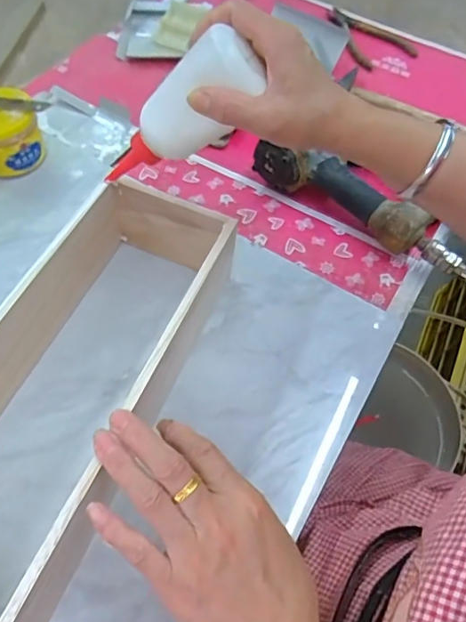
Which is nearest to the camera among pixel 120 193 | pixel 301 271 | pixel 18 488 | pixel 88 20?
pixel 18 488

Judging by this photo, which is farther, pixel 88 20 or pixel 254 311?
pixel 88 20

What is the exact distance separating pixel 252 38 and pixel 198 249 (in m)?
0.188

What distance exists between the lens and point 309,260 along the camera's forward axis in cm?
52.9

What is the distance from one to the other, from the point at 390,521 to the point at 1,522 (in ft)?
1.000

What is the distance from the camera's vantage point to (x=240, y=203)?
1.872 ft

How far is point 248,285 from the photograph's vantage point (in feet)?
1.620

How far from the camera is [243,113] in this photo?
34.4cm

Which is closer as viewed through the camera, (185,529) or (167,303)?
(185,529)

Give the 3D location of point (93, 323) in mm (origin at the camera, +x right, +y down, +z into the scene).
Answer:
(-131, 11, 464)

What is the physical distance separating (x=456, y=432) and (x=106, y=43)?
81.7 cm

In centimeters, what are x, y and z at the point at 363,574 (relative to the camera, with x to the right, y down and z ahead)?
(9.5, 19.2, 37.1)

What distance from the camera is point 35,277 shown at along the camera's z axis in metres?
0.443

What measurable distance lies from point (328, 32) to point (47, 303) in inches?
21.83

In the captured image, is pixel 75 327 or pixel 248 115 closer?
pixel 248 115

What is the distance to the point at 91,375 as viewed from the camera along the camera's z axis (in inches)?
17.08

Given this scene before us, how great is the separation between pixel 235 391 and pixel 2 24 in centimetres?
68.7

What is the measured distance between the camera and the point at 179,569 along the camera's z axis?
28.5cm

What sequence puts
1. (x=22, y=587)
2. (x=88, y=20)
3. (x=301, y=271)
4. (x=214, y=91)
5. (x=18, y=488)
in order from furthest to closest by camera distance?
(x=88, y=20), (x=301, y=271), (x=18, y=488), (x=214, y=91), (x=22, y=587)

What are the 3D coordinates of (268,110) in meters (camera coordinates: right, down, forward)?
(0.025, -0.141, 0.346)

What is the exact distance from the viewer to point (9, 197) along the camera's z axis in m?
0.525

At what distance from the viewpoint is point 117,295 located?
0.480 metres

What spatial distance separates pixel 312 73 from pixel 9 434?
0.363 m
